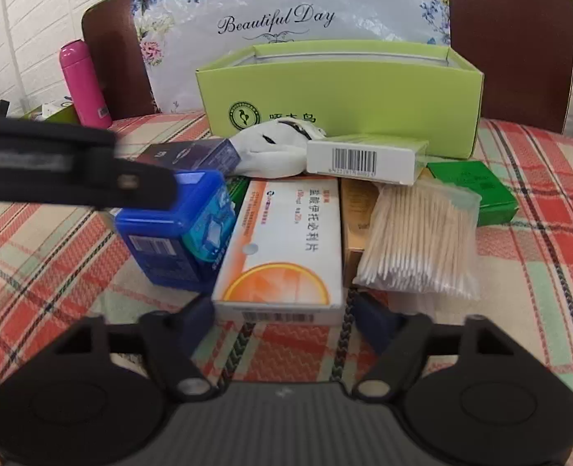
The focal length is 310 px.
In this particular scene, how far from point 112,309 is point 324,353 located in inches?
5.36

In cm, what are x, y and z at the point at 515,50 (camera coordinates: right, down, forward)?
(31.1, -24.3, 27.0)

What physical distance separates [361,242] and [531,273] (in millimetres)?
128

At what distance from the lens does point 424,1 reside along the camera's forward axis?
278 mm

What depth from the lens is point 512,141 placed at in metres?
0.278

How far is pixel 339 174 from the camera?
178 millimetres

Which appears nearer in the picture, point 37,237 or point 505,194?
point 505,194

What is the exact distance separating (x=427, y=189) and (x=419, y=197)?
1.1 cm

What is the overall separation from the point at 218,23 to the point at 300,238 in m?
0.381

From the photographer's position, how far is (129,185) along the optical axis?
98 millimetres

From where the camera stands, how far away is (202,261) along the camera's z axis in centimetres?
16.4

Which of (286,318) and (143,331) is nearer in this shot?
(143,331)

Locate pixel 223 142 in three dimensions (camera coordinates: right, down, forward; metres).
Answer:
(-0.045, -0.065, 0.212)

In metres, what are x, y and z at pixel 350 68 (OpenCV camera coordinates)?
(0.055, -0.141, 0.233)

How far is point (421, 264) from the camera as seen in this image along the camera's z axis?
0.132 metres

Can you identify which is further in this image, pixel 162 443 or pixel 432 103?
pixel 432 103

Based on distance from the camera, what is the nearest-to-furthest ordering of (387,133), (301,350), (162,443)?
1. (162,443)
2. (301,350)
3. (387,133)

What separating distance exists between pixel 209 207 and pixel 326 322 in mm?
88

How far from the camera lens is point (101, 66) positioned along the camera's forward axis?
1.523 ft

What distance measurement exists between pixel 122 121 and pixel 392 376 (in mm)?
620

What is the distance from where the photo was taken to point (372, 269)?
0.138m

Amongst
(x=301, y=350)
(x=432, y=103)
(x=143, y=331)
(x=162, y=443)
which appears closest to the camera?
(x=162, y=443)

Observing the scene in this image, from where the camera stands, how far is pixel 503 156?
25.9 centimetres
